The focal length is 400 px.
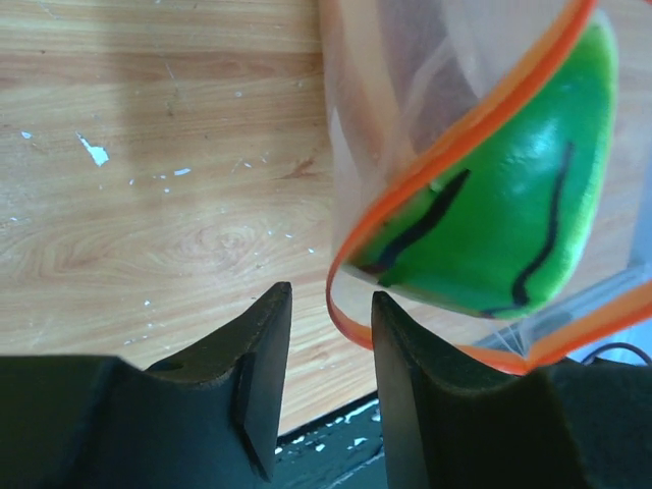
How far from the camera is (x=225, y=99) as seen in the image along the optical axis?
223mm

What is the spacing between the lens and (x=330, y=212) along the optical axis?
28.0cm

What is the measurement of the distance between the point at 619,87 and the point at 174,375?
536mm

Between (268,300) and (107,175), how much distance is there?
0.438ft

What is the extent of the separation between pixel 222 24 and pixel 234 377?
205mm

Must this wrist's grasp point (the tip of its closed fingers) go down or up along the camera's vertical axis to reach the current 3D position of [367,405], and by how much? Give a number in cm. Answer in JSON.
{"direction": "down", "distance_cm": 12.4}

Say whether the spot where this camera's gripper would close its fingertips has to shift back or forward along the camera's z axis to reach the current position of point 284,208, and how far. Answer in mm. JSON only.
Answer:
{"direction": "forward", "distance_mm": 111}

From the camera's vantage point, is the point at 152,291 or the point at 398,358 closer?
the point at 398,358

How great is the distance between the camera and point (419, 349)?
0.290ft

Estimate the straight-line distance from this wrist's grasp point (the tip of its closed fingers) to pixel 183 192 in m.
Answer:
0.123

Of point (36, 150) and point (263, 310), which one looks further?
point (36, 150)

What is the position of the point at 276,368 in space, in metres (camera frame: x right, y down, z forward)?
(-0.016, 0.035, 0.116)

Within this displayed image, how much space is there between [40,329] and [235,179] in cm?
13.1

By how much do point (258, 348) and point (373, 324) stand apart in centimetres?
5.6

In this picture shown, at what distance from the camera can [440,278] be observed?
14.6cm

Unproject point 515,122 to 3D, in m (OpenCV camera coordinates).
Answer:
(0.055, -0.037, 0.118)

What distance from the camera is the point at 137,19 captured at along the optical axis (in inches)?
7.53

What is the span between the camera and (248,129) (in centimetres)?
23.4

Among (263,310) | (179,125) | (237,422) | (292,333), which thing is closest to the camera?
(237,422)

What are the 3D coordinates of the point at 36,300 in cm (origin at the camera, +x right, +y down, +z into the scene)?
(-15.2, 2.7, 20.1)

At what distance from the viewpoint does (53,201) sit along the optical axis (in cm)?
19.3

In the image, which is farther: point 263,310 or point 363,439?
point 363,439

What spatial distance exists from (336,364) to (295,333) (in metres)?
0.053

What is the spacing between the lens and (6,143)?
17.9 centimetres

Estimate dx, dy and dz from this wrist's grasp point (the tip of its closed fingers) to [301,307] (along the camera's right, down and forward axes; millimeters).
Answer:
(-22, 24, 140)

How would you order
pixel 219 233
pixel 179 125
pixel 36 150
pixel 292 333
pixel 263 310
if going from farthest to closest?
pixel 292 333, pixel 219 233, pixel 179 125, pixel 36 150, pixel 263 310

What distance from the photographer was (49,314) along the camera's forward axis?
8.11 inches
